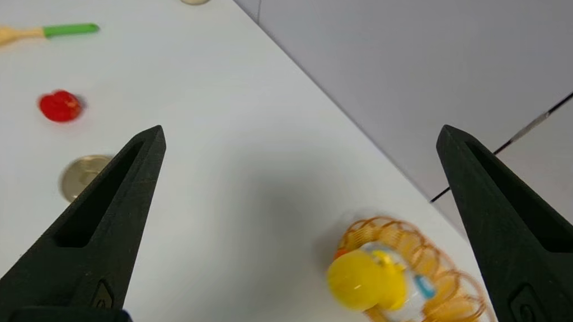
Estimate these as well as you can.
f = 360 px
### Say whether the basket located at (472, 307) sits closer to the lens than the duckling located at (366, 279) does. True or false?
false

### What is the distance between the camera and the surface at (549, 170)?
Approximately 34.9 centimeters.

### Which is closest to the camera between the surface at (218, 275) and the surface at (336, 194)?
That would be the surface at (218, 275).

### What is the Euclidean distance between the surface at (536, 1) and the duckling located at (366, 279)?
approx 27.4 centimeters

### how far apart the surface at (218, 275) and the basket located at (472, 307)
28.5 centimeters

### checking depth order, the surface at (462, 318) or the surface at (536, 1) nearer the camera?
The nearer one is the surface at (536, 1).

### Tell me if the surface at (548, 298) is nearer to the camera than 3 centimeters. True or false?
false

